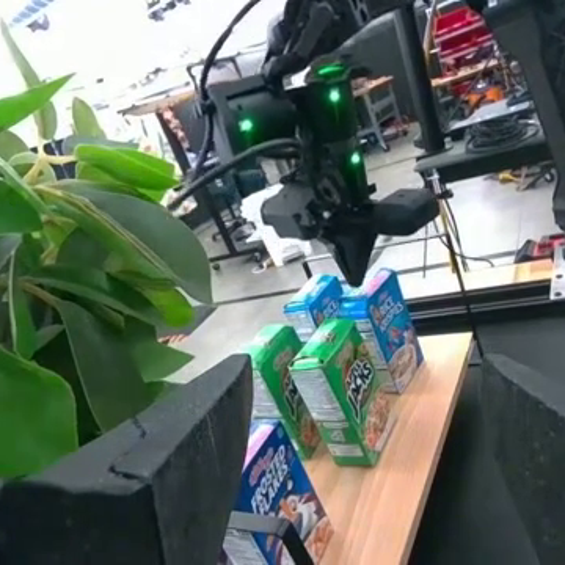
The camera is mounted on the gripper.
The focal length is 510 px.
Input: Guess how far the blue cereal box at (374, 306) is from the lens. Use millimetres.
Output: about 535 millimetres
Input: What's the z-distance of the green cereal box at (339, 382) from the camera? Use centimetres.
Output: about 45.2 centimetres
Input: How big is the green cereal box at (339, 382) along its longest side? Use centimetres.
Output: about 13.1 centimetres
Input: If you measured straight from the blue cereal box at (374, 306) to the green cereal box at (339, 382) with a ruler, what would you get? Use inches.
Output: about 4.4 inches
